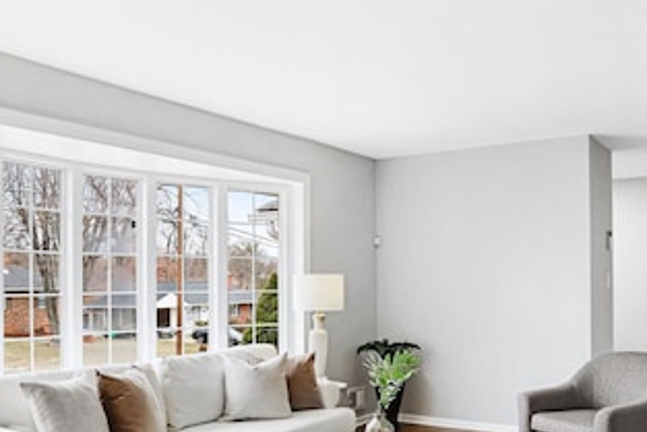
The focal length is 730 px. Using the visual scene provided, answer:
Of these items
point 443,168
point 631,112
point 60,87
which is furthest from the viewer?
point 443,168

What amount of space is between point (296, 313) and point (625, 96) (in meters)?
2.92

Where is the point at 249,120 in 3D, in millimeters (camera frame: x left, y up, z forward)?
(533, 667, 5330)

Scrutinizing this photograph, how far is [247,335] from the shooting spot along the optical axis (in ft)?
18.8

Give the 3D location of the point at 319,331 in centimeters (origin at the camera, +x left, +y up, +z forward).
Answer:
(3, -87, 542)

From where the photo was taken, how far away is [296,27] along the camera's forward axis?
346cm

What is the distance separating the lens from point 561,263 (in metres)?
5.91

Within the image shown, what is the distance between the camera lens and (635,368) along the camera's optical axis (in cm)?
442

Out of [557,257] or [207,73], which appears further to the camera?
[557,257]

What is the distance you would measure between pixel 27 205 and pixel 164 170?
1040mm

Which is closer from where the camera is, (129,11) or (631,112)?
(129,11)

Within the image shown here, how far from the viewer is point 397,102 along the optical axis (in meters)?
4.85

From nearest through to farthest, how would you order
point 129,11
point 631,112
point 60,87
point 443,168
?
point 129,11 → point 60,87 → point 631,112 → point 443,168

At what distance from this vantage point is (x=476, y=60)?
13.1ft

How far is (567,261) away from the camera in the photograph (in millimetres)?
5876

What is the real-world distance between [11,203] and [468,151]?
3791 mm

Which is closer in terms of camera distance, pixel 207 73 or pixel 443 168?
pixel 207 73

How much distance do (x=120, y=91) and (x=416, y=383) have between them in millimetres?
3669

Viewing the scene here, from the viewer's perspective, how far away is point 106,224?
187 inches

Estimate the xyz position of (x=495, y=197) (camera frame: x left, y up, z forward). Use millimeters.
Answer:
(-1446, 144, 6262)

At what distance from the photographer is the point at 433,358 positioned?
6.45 m

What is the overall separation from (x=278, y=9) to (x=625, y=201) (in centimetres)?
670

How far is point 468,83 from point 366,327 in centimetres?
290
